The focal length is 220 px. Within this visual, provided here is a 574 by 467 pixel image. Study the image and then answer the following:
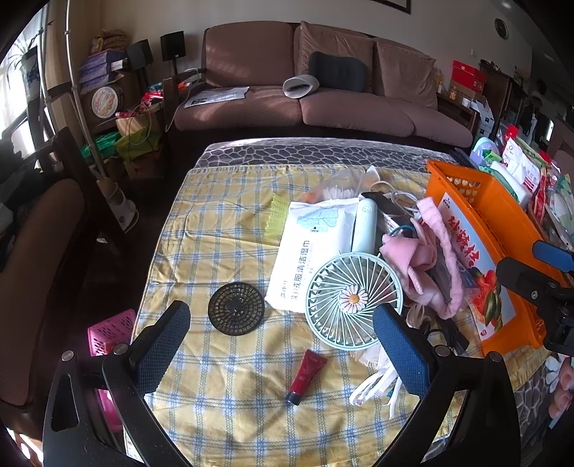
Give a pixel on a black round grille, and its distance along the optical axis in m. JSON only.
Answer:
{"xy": [236, 308], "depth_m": 0.235}

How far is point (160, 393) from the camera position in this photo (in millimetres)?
161

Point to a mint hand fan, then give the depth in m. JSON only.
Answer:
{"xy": [353, 300], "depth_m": 0.165}

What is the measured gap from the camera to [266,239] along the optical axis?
303 mm

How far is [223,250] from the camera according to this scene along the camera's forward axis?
0.292 metres

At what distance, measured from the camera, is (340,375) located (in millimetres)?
187

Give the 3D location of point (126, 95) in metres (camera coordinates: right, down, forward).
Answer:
(-1.071, -0.991, 0.996)

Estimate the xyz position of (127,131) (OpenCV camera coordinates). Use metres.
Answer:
(-0.877, -0.608, 0.916)

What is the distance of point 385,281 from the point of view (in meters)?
0.164

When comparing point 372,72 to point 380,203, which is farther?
point 372,72

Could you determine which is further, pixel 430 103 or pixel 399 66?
pixel 430 103

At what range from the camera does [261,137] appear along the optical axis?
965mm

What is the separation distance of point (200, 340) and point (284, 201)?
0.662 ft

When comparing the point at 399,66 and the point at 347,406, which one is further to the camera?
the point at 399,66

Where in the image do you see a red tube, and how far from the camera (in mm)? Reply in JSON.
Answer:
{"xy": [306, 375], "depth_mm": 182}

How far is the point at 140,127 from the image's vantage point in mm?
915

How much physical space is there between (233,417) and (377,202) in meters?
0.283

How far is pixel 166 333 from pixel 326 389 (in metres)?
0.175

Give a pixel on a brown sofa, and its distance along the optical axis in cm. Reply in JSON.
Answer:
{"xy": [316, 83], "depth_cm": 93.6}

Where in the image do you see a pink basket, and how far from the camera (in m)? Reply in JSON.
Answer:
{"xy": [108, 334], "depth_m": 0.497}

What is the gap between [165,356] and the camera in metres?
0.073

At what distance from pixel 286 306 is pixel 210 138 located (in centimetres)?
97.1

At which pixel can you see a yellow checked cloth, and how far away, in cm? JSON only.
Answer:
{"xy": [222, 223], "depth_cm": 32.5}
